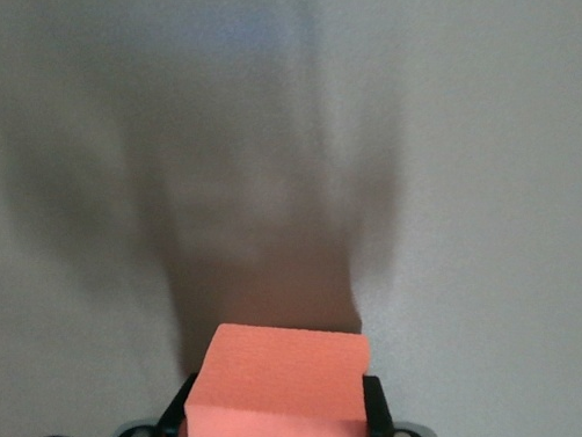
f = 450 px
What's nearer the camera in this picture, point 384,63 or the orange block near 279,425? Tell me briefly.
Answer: The orange block near 279,425.
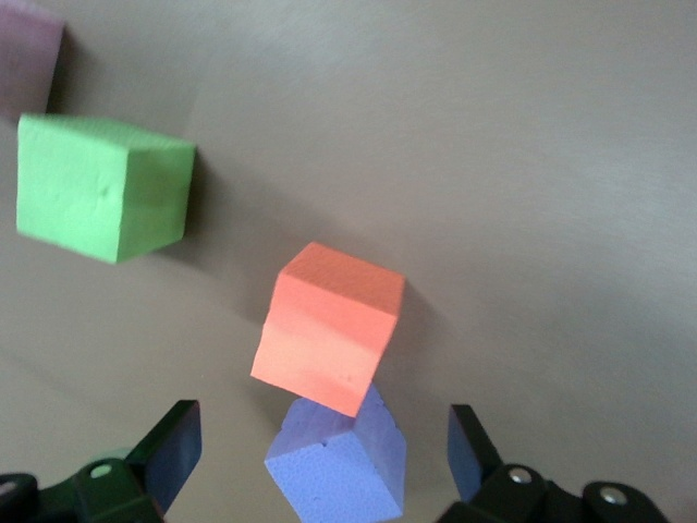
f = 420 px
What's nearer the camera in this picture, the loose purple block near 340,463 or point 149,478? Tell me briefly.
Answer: Point 149,478.
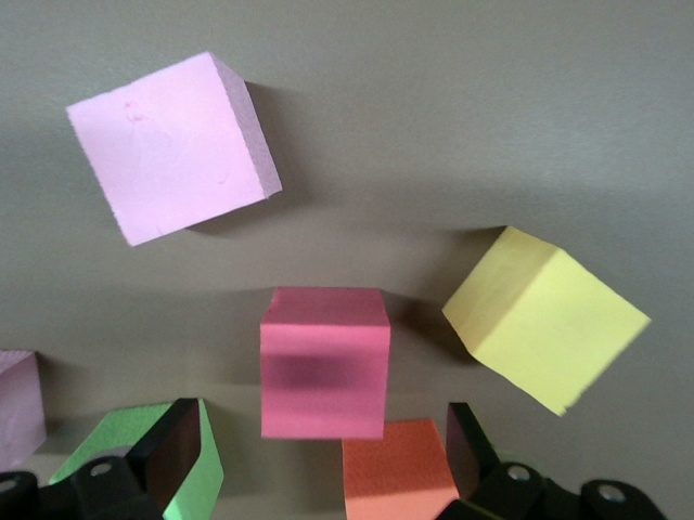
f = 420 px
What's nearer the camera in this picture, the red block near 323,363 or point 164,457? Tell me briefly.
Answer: Point 164,457.
